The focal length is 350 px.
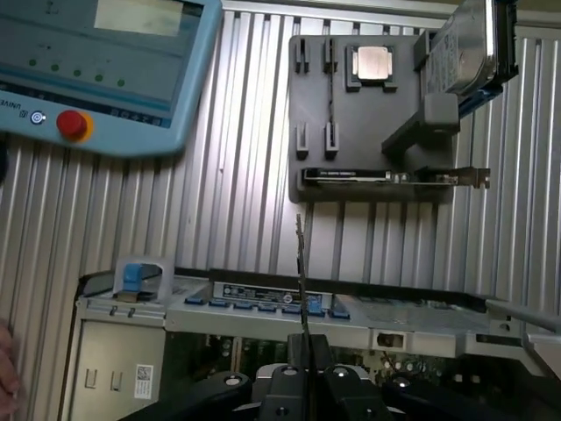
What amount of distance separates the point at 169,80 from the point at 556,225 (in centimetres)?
52.1

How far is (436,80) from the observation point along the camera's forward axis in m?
0.389

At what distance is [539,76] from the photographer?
45.4 centimetres

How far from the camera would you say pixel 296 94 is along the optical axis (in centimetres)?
44.2

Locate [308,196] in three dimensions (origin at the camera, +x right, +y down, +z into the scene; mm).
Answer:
(35, -22, 428)

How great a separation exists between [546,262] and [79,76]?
627 mm

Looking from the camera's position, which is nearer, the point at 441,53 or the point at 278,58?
the point at 441,53

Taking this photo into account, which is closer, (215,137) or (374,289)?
(374,289)

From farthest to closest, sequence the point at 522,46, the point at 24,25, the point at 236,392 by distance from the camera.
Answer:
the point at 522,46, the point at 24,25, the point at 236,392

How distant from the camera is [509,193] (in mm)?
441

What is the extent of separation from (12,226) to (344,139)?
434 millimetres

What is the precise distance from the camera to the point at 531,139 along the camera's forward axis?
0.448 m

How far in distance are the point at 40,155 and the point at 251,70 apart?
295 mm

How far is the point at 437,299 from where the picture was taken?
413 millimetres

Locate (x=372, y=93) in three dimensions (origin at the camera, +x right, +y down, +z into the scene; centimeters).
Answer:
(11.8, -15.5, 44.0)

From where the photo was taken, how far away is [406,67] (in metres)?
0.441

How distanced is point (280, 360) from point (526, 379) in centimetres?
25.0

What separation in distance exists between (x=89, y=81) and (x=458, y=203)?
1.589 ft

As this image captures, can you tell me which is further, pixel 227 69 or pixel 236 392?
pixel 227 69

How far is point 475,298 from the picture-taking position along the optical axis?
39.7 cm

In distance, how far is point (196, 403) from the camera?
0.293 feet

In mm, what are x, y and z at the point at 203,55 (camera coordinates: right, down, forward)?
(-93, -193, 417)

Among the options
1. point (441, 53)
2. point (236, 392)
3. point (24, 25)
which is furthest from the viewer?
point (24, 25)
